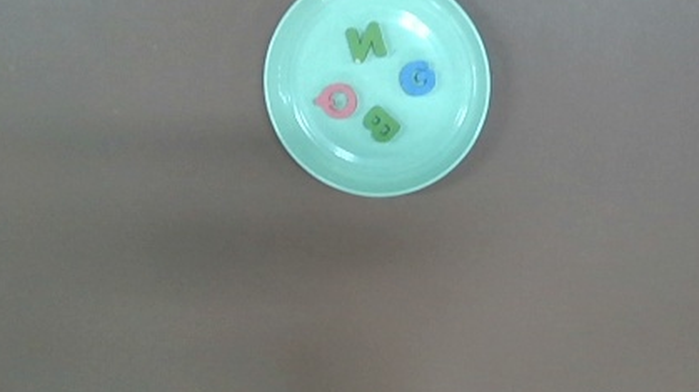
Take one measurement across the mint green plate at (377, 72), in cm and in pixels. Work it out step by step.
True size ≈ 19.8 cm
Edge pixels: (264, 82), (489, 82)
Size in the image = 489 − 264 = 225 px
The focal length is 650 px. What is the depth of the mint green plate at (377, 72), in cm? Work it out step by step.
Depth = focal length × true size ÷ size in the image = 650 × 19.8 ÷ 225 = 57.2 cm
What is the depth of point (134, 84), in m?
0.594
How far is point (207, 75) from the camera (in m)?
0.590
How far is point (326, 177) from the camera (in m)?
0.587
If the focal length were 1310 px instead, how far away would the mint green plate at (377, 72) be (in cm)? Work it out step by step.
Depth = focal length × true size ÷ size in the image = 1310 × 19.8 ÷ 225 = 115.3 cm
